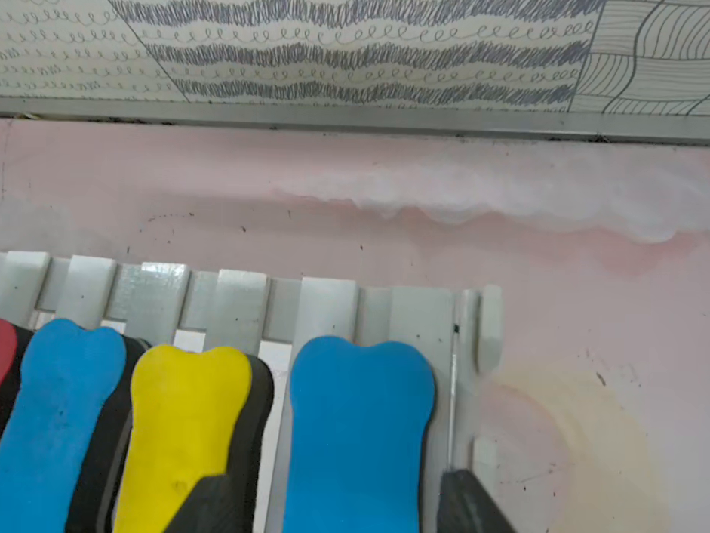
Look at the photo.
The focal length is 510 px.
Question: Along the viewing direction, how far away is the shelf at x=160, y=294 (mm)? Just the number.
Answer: 179

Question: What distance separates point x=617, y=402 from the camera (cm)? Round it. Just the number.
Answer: 40

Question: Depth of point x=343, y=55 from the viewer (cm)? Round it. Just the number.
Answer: 45

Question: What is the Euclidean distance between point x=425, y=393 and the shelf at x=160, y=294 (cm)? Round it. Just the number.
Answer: 10

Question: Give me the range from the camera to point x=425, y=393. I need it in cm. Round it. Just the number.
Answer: 14

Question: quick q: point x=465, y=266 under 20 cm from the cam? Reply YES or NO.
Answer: NO

